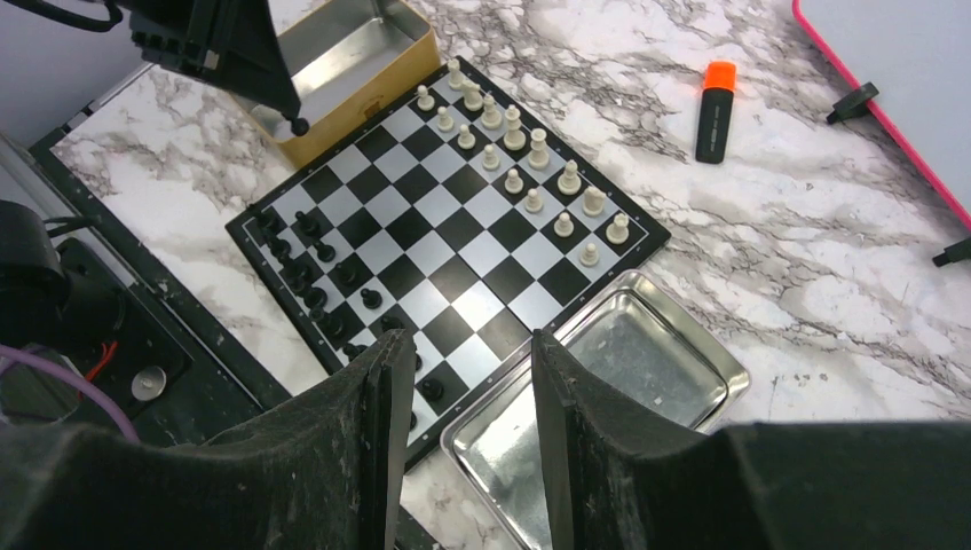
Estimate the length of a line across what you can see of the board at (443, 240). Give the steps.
True size: about 28.0 cm
Edges: (313, 351), (561, 141)
Size in the image = sqrt((561 - 313)^2 + (351 - 141)^2) = 325 px
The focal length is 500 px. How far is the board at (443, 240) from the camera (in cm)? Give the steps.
Distance from the camera = focal length * true size / size in the image = 500 * 28.0 / 325 = 43.1 cm
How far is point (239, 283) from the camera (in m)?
0.449
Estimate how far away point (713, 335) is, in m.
0.388
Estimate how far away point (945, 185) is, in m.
0.387
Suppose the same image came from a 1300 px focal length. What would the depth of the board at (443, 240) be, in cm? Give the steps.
Distance from the camera = focal length * true size / size in the image = 1300 * 28.0 / 325 = 112.0 cm
